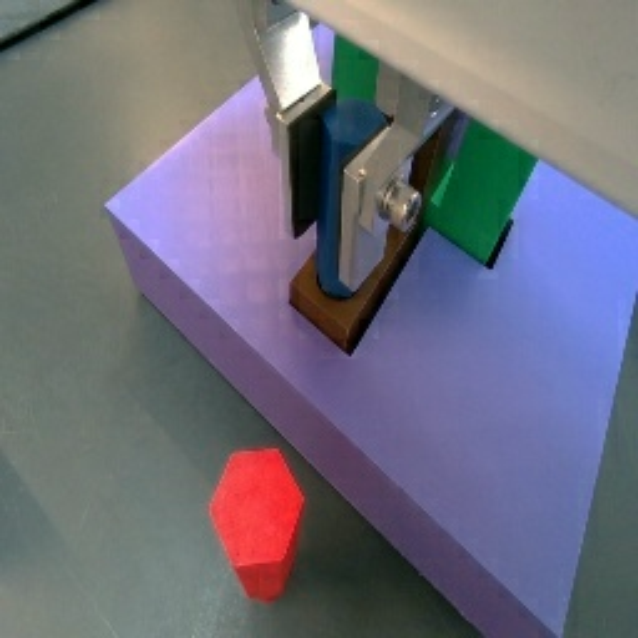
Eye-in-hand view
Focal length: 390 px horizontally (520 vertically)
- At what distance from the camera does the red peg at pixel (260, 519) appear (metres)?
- 0.091 metres
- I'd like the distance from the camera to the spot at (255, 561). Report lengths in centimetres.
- 8.7 centimetres
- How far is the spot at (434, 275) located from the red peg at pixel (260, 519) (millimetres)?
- 130 millimetres
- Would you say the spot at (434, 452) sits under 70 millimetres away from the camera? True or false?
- false
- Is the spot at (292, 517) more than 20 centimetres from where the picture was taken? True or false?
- false
